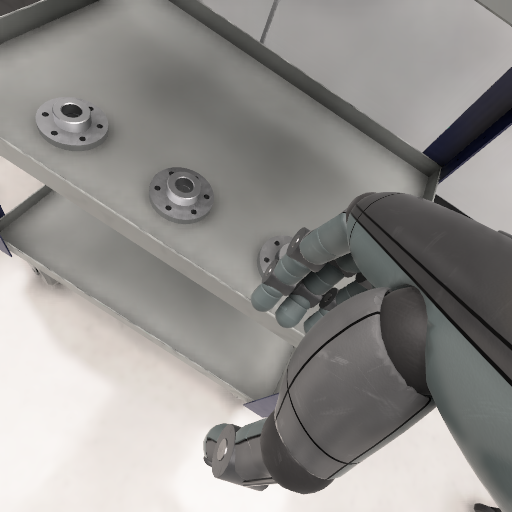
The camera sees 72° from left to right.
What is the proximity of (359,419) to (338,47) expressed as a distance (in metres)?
0.765

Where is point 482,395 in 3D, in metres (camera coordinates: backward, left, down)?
(-0.060, -0.039, 0.024)

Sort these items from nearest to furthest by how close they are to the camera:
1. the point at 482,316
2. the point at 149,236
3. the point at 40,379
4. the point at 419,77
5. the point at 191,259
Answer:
the point at 482,316, the point at 149,236, the point at 191,259, the point at 419,77, the point at 40,379

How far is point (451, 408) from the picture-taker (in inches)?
2.62

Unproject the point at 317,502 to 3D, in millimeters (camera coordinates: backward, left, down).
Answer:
(-784, -137, 550)

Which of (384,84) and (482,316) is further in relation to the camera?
(384,84)

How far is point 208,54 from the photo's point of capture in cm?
59.5

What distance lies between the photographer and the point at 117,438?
2.346ft

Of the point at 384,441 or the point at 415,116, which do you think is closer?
the point at 384,441

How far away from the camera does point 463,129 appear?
1.856 feet

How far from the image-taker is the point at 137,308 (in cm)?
70.2

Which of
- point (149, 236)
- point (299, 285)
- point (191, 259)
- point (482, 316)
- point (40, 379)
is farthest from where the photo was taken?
point (40, 379)

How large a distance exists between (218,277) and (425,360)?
0.346 m

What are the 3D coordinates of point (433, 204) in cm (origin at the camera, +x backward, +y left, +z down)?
(-11.0, -5.5, -1.6)

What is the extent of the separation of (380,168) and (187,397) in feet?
2.059

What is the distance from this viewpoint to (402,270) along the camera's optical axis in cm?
9.2

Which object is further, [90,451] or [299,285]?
[90,451]

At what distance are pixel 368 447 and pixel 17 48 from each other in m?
0.606

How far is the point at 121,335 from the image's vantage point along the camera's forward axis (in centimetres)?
80.6

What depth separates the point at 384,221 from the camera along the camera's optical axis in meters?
0.111

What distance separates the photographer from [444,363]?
0.069 meters

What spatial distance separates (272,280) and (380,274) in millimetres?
110

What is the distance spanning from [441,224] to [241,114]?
0.513 metres
